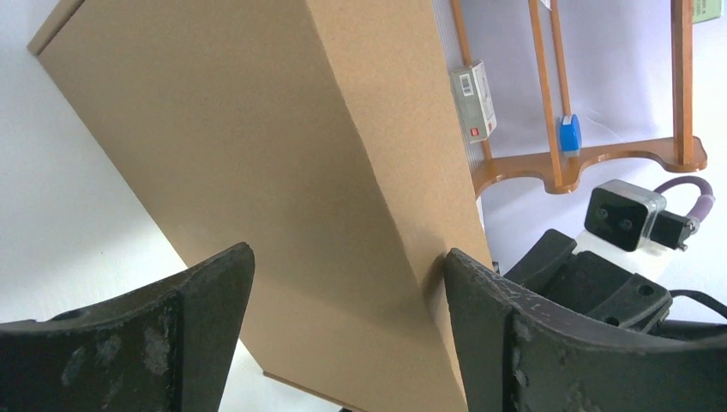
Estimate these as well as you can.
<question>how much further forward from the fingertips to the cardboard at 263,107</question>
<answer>The cardboard at 263,107: 1.8 centimeters.</answer>
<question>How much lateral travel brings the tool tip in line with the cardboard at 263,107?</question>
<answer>Roughly 2.5 centimeters to the left for the cardboard at 263,107.</answer>
